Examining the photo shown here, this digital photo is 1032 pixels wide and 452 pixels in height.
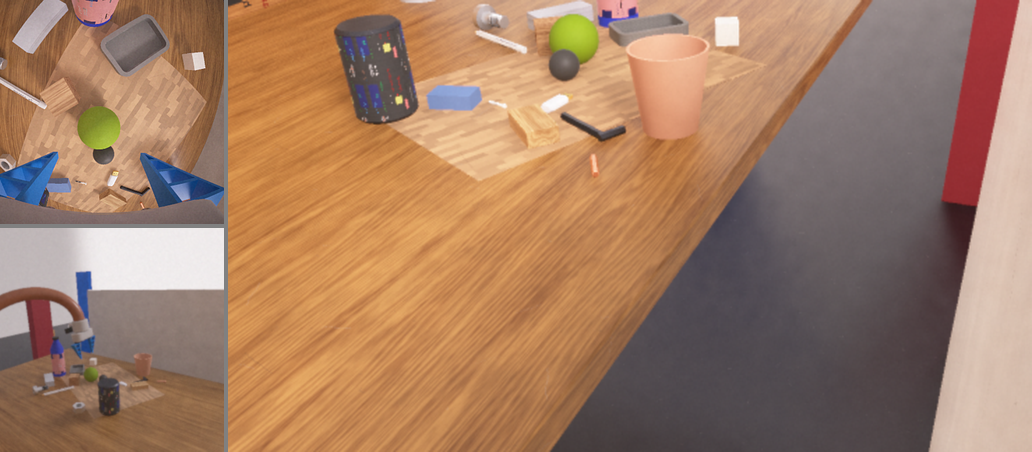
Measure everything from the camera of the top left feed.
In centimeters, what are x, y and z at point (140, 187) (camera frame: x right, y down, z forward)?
(7.8, 19.6, 31.2)

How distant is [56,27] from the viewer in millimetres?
178

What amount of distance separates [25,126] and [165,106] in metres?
0.28

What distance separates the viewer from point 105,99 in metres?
0.23

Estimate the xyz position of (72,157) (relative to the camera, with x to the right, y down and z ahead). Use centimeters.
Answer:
(-7.9, 9.4, 25.5)

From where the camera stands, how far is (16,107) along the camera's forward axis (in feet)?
0.68

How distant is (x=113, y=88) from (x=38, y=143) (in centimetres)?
18.2

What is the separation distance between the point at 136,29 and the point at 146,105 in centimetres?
13.7

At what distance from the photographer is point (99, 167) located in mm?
271

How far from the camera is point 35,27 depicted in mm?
152

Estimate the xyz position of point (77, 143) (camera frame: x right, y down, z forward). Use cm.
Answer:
(-6.5, 6.1, 24.6)

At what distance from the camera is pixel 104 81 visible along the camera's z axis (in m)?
0.22

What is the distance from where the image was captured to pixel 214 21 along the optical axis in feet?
0.68

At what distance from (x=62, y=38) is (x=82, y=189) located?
330 mm

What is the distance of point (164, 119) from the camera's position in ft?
0.85

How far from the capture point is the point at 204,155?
0.51 meters
